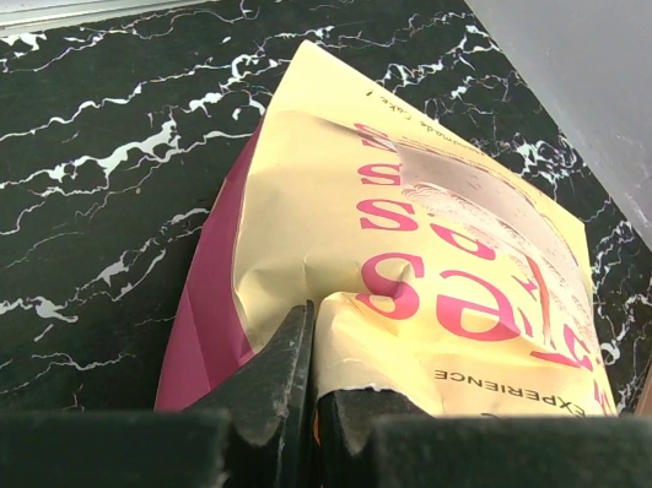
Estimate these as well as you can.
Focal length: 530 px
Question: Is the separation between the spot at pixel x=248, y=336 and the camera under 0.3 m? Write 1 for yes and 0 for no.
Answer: 1

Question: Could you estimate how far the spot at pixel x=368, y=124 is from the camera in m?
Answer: 0.263

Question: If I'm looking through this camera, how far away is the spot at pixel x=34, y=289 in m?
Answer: 0.266

